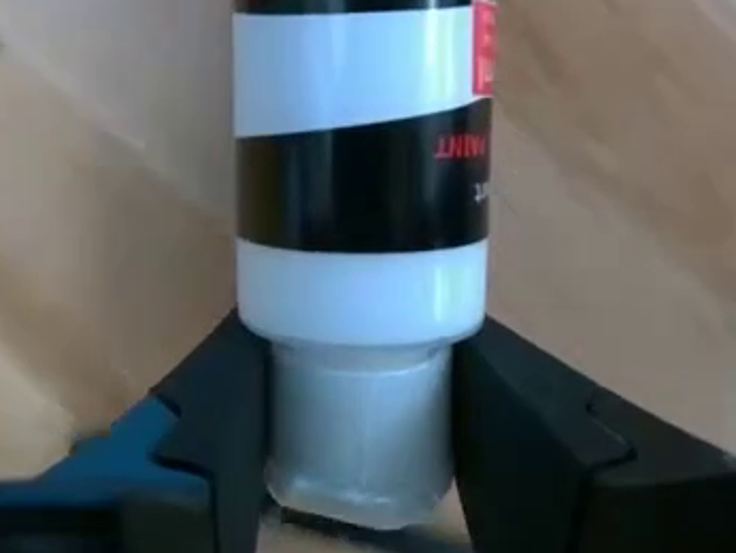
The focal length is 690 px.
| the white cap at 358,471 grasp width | 0.02 m |
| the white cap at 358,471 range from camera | 0.09 m |
